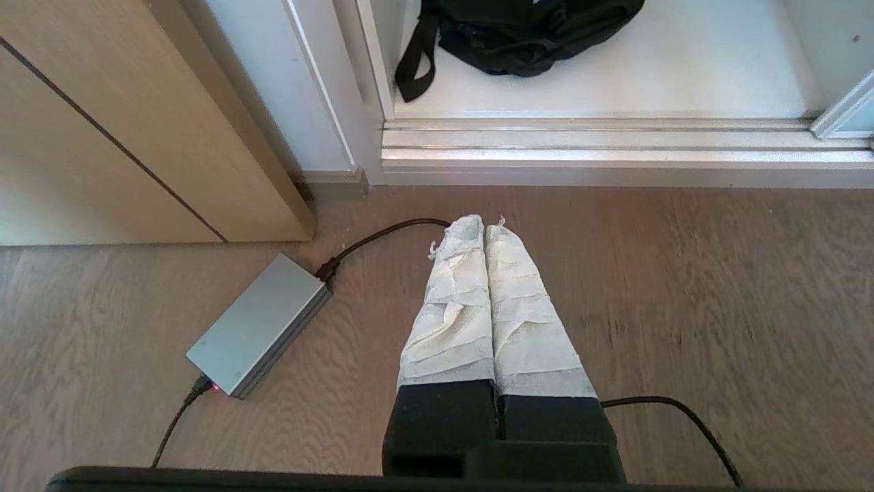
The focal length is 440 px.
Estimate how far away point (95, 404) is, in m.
0.72
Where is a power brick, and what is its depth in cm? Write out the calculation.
Position in the image: (259, 324)
Edge pixels: (210, 381), (310, 273)
Apparent span = √((310 − 210)² + (381 − 273)²) = 147 px
Real span ≈ 22.0 cm
Distance from the camera = focal length × real span / apparent span = 440 × 22.0 / 147 = 65.9 cm
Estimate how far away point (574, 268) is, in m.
0.77
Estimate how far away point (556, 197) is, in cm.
83.4
